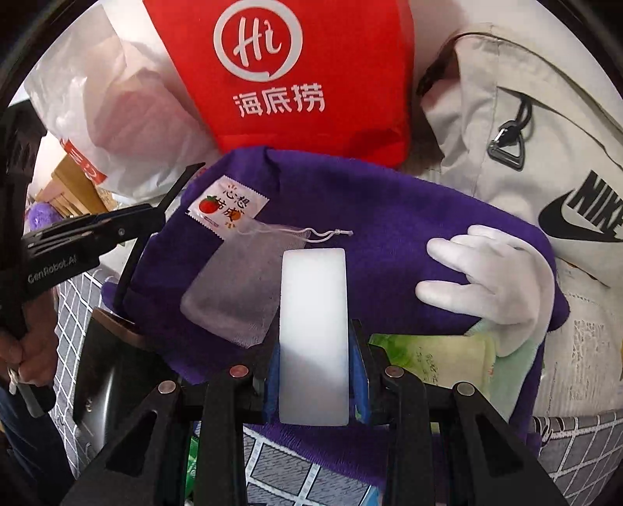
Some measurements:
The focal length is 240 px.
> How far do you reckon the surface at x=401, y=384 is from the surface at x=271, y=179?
224mm
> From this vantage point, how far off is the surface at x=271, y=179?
235mm
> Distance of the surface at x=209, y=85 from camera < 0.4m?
yes
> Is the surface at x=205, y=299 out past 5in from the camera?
yes
